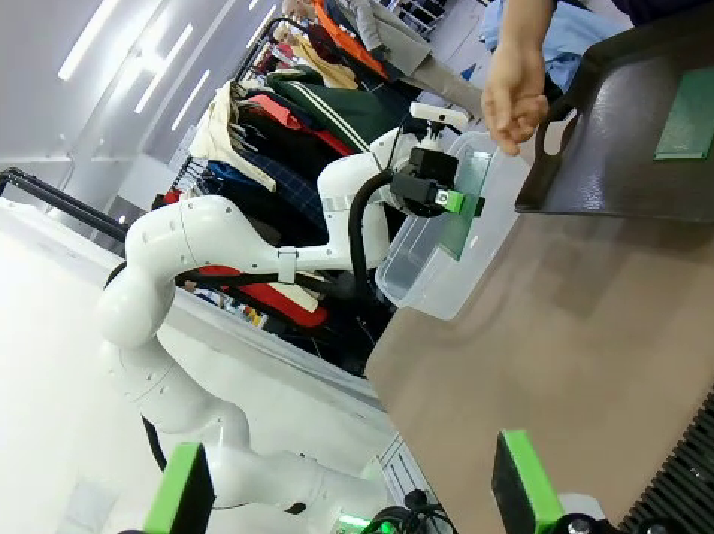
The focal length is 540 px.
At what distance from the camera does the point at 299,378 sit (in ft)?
6.36

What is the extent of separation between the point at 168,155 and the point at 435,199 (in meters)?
4.32

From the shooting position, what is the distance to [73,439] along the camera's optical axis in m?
1.42

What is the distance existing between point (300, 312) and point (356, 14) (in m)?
1.27

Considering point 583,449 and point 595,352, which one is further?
point 595,352

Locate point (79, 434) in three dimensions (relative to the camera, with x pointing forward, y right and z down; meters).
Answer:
(1.432, -0.838, 0.502)

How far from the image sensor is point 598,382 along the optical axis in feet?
1.76

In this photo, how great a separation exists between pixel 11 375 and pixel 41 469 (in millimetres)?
300

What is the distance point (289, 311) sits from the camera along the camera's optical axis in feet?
7.00

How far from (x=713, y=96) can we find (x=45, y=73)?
2.78 meters

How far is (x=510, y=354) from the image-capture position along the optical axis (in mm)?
704

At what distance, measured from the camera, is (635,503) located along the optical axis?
1.351 ft

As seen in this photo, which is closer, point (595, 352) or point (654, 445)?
point (654, 445)

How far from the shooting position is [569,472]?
505mm

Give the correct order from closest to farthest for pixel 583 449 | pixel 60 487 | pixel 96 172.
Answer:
pixel 583 449 < pixel 60 487 < pixel 96 172

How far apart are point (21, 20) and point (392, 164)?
206.5 centimetres

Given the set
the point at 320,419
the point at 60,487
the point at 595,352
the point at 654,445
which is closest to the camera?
the point at 654,445

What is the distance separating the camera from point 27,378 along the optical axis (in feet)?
4.62

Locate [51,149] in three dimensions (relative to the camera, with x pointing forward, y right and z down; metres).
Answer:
(2.816, -1.807, -0.718)

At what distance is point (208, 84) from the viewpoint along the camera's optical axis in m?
4.62

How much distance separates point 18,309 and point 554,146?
1.55 meters

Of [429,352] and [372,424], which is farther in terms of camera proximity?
[372,424]

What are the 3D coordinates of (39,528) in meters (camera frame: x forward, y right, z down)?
(1.277, -0.944, 0.770)
